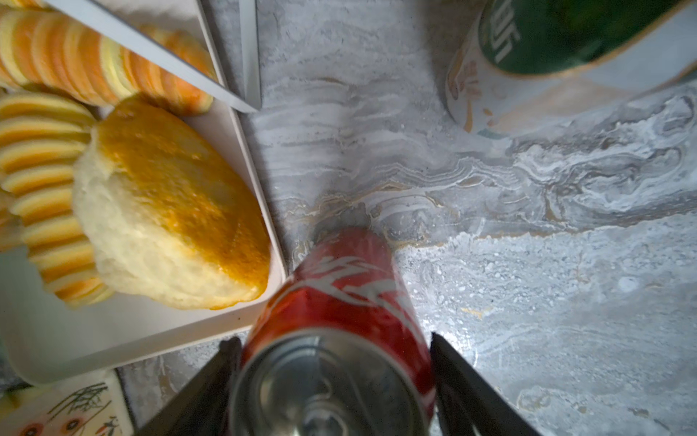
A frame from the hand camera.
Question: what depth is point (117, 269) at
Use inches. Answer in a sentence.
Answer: From where the picture was taken, point (117, 269) is about 5.4 inches away.

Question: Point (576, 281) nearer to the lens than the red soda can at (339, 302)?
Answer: no

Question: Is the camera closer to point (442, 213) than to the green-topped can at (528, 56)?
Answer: no

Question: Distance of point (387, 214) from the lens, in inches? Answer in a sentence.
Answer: Point (387, 214) lies at roughly 6.8 inches from the camera.

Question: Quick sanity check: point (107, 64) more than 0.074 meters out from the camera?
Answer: yes

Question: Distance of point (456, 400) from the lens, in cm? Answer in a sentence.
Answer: In this image, the depth of point (456, 400) is roughly 7.6 centimeters.

